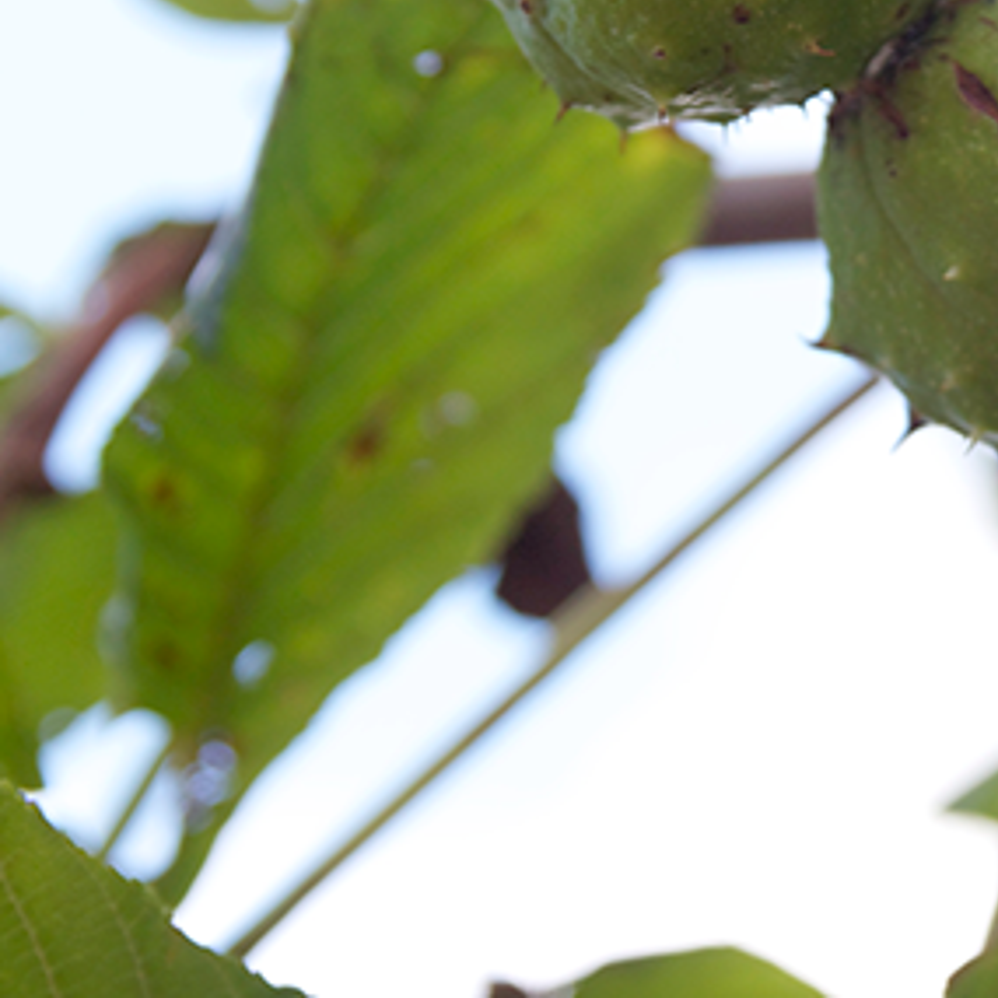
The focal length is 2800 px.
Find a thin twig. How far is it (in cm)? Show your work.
Location: (565, 642)
Endpoints: (229, 950), (873, 376)
Size in the image = sqrt((873 - 229)**2 + (950 - 376)**2) = 863 px
Actual size ~ 9.3 cm
Depth = focal length * actual size / size in the image = 2800 * 9.3 / 863 = 30.2 cm
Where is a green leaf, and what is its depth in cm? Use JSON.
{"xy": [372, 334], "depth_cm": 30.5}
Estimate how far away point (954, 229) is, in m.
0.237
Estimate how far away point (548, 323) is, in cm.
31.3
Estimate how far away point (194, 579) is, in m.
0.307
